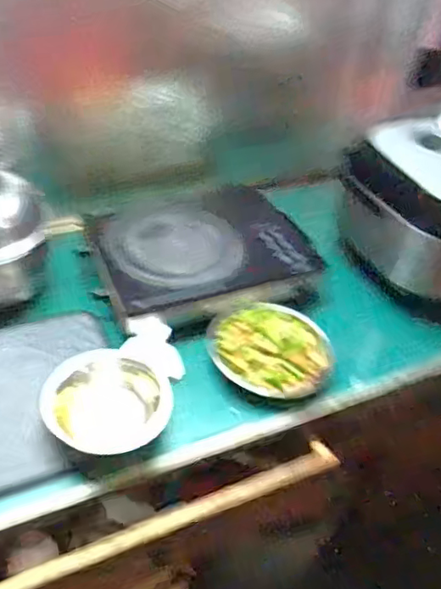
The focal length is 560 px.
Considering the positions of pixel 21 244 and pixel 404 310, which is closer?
pixel 21 244

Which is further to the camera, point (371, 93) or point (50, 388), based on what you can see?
point (371, 93)

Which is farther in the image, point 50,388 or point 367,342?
point 367,342

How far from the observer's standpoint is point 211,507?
0.82 meters

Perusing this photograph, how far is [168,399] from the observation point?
839mm

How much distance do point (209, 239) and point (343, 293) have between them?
336 mm

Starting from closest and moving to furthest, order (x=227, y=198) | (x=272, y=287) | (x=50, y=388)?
(x=50, y=388) → (x=272, y=287) → (x=227, y=198)

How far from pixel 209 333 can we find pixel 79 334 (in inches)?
8.76

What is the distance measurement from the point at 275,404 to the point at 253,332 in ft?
0.43

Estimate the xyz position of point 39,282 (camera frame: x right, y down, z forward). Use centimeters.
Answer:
(-33.4, -2.3, 102.3)

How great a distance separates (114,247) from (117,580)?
2.531ft

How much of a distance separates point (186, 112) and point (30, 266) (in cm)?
60.1

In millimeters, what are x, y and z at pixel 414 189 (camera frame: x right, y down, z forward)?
(363, -197, 1052)

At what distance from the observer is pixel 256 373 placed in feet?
2.95

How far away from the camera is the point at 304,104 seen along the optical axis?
146.7 cm

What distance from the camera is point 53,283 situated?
1025 millimetres

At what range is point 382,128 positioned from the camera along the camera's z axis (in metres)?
1.14

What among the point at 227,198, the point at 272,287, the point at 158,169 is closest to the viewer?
the point at 272,287

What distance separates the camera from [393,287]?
3.774ft

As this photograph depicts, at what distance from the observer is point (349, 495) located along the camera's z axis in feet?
4.62

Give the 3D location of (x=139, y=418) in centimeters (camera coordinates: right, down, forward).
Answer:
(-11.7, 17.7, 81.1)

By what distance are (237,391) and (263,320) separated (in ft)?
0.47

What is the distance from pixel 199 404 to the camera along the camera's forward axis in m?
0.87
